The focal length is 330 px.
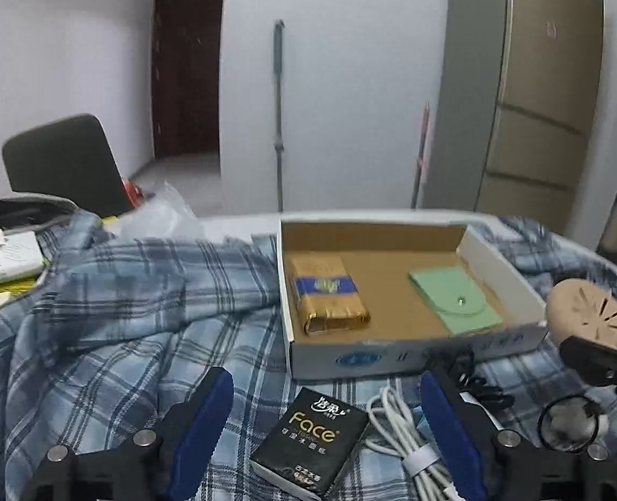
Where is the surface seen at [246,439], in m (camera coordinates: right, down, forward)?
(-0.039, 0.114, 0.175)

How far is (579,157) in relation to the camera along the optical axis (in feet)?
3.182

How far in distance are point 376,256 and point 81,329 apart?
1.030 ft

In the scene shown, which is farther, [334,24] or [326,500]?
[334,24]

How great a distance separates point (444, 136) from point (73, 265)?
1423 mm

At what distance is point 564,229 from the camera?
114.8 centimetres

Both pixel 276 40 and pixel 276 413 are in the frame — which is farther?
pixel 276 40

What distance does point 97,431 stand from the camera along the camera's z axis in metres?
0.160

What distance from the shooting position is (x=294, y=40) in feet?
3.794

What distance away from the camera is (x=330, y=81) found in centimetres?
125.5

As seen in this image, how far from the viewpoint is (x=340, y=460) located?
5.99 inches

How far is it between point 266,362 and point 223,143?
4.149ft

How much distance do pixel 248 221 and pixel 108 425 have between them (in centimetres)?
35.0

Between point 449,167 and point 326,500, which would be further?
point 449,167

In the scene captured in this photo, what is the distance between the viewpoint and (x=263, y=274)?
32.8 cm

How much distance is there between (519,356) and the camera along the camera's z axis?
247 millimetres

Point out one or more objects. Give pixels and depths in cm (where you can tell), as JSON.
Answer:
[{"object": "black Face tissue pack", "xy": [310, 438], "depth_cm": 16.3}, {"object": "chair", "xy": [64, 166], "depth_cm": 68.1}, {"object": "white cable", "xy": [426, 465]}]

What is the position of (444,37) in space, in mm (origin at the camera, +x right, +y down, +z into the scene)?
(586, -983, 1161)
